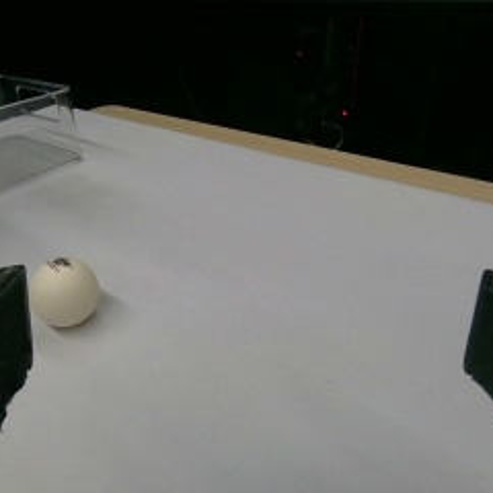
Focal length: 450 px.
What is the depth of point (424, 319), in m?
0.26
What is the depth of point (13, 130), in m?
0.42
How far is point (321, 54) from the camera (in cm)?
164.0
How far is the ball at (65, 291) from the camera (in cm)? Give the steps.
True size ≈ 3.9 cm
Edge pixels: (65, 257), (65, 327)
Size in pixels = 327 − 257 = 70 px
Distance from the camera = focal length × true size / size in pixels = 450 × 3.9 / 70 = 25.1 cm
